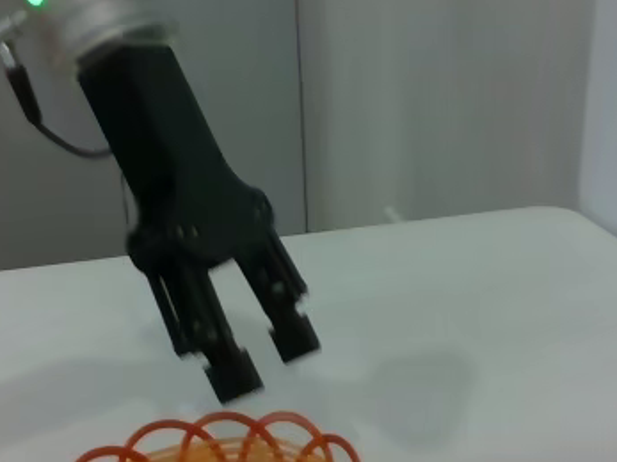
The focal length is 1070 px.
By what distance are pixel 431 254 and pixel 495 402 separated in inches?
8.21

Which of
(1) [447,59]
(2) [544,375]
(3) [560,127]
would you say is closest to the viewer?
(2) [544,375]

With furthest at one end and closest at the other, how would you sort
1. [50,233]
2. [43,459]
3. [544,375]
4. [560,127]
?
[50,233] → [560,127] → [544,375] → [43,459]

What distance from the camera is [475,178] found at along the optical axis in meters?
1.282

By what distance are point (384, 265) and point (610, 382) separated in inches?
7.90

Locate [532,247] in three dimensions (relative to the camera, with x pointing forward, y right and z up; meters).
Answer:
(0.782, 0.162, -0.012)

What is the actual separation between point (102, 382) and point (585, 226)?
1.321 ft

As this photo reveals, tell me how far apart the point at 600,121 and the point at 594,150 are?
23mm

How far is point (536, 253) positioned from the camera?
2.529ft

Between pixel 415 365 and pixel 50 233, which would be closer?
pixel 415 365

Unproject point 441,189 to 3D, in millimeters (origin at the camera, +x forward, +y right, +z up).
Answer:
(1393, 172, 54)

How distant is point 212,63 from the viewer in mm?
2058

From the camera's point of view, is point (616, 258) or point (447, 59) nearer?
point (616, 258)

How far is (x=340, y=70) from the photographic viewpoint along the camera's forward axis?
69.39 inches

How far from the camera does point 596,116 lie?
81.7 cm

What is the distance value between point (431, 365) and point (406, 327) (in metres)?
0.049

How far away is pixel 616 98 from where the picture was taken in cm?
79.0

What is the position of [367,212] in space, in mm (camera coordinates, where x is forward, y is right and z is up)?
(1735, 95, 30)

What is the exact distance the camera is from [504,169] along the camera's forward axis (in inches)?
47.20

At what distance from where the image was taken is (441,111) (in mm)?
1353

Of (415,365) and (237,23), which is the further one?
(237,23)

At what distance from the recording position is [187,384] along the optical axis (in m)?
0.596

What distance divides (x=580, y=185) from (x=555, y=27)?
0.243 meters
